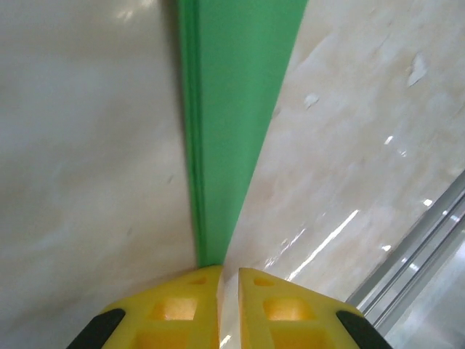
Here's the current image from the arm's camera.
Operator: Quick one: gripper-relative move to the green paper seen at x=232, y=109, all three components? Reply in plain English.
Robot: The fingertips need to go 0.0 cm right, 5.5 cm up and 0.4 cm forward.
